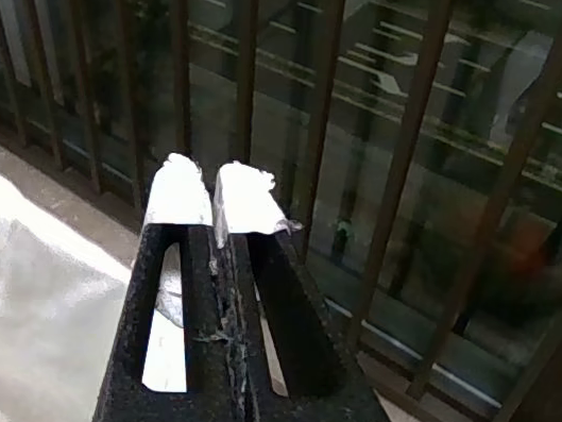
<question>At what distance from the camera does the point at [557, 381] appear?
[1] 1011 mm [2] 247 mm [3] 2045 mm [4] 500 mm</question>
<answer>1</answer>
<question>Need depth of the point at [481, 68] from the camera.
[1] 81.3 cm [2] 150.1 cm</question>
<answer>1</answer>
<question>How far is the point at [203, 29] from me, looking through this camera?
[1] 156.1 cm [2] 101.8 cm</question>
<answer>2</answer>
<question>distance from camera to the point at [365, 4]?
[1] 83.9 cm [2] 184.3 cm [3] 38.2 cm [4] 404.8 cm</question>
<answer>1</answer>
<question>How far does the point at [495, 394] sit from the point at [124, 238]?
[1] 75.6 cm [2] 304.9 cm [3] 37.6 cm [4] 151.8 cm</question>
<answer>1</answer>
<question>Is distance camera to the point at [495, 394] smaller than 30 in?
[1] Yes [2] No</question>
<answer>2</answer>
